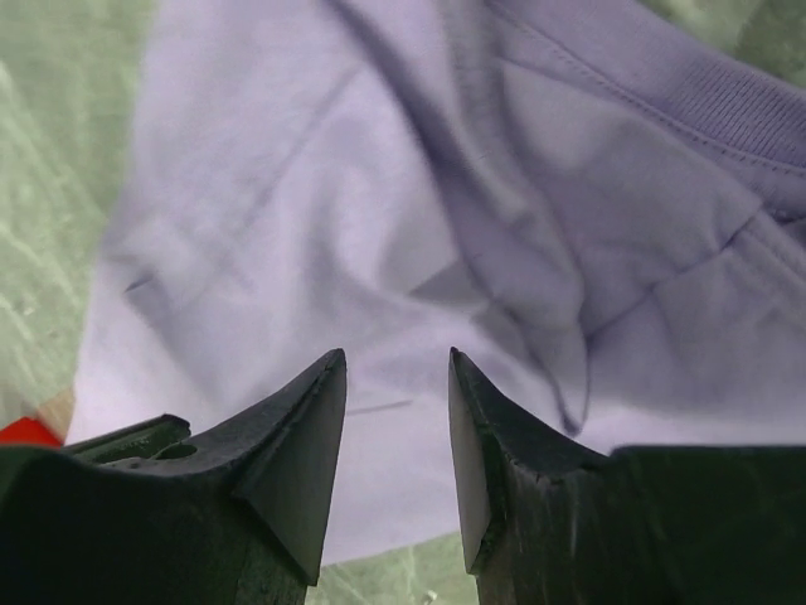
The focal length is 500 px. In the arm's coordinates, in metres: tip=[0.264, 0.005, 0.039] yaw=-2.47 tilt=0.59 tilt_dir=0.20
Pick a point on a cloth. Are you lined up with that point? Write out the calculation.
Cloth: at (549, 188)
Spot straight below the gripper: (440, 312)
Offset right in the picture ~ 0.028 m
Offset up in the picture ~ 0.050 m
Picture right, in the arm's axes = (cos(yaw), sin(yaw)) = (cos(-2.47), sin(-2.47)) = (-0.783, -0.622)
Picture up, in the arm's axes = (-sin(yaw), cos(yaw)) = (0.622, -0.783)
Move = offset right * picture right + offset up * picture up = 0.028 * (-0.783, -0.622) + 0.050 * (0.622, -0.783) = (0.009, -0.057) m
Goal = tip + move = (0.264, 0.005) + (0.009, -0.057) = (0.273, -0.052) m
Distance to move = sqrt(0.009**2 + (-0.057)**2) = 0.058 m
Lined up (within 0.02 m)? 0.058 >= 0.02, so no
